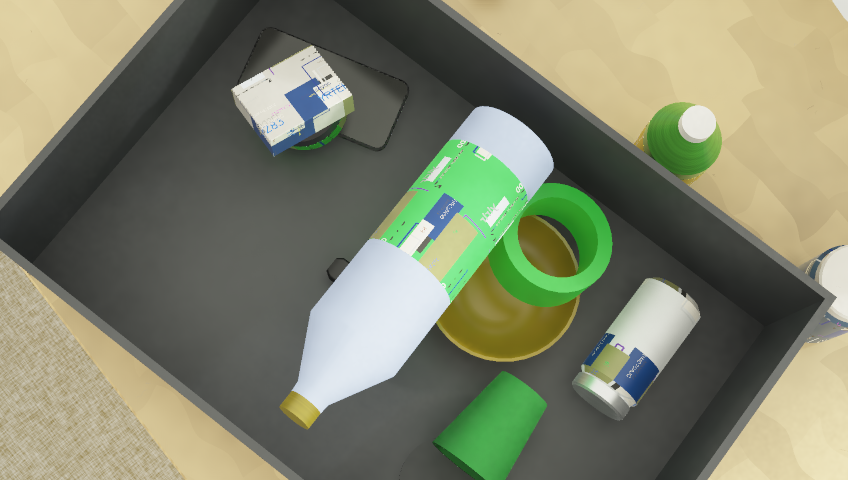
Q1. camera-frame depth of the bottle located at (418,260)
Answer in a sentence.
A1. Seen from the camera, the bottle located at (418,260) lies at a depth of 1.11 m.

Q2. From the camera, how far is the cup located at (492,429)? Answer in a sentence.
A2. Relative to the camera, the cup located at (492,429) sits at a depth of 1.20 m.

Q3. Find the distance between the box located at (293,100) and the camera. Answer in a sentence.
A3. Seen from the camera, the box located at (293,100) lies at a depth of 1.23 m.

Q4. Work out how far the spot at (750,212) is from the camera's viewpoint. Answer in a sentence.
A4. The spot at (750,212) sits 1.33 m from the camera.

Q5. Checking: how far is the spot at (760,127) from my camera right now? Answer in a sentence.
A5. The spot at (760,127) lies at roughly 1.35 m from the camera.

